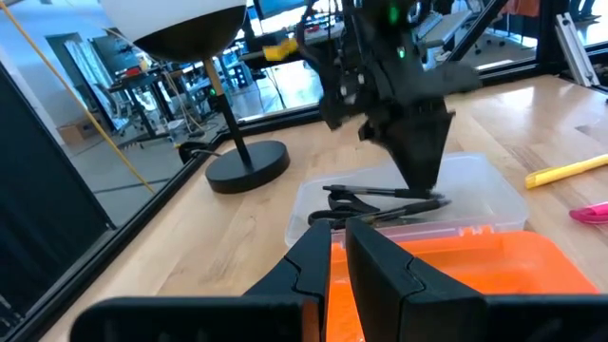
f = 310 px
In the direction the gripper is pointing, how far off is the yellow pen near x=549, y=175? (Unit: mm) No need to be exact. -> About 211 millimetres, forward only.
Need to know: does aligning with the black scissors require a leftward move of the jaws? -> Nope
How far must the arm move sideways so the gripper is aligned with the yellow pen near x=549, y=175? (Unit: mm) No need to be exact. -> Estimate: 249 millimetres to the right.
Compared with the jaws, is the pink highlighter on the left or the right? -> right
